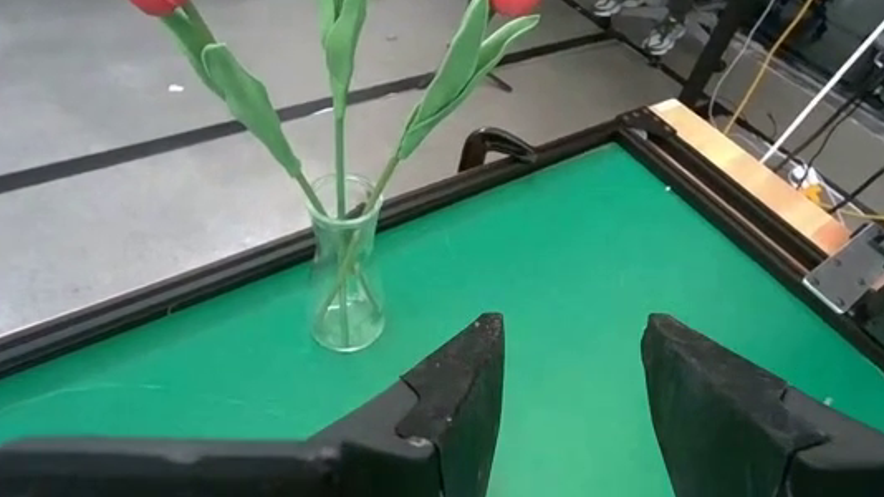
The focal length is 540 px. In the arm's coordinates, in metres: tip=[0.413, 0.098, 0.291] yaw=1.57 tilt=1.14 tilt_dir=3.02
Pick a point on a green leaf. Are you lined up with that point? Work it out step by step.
Green leaf: at (245, 95)
Going straight down, the gripper lands: below the picture
Offset right in the picture ≈ -0.117 m
Offset up in the picture ≈ 0.153 m
Picture right, in the arm's axes = (cos(yaw), sin(yaw)) = (cos(1.57), sin(1.57)) = (0.001, 1.000)
Picture up, in the arm's axes = (-sin(yaw), cos(yaw)) = (-1.000, 0.001)
Move = offset right × picture right + offset up × picture up = -0.117 × (0.001, 1.000) + 0.153 × (-1.000, 0.001) = (-0.153, -0.117) m
New position = tip + move = (0.413, 0.098) + (-0.153, -0.117) = (0.260, -0.019) m
Length of the move = √((-0.153)² + (-0.117)²) = 0.193 m
Lined up (within 0.02 m)? 0.193 ≥ 0.02, so no
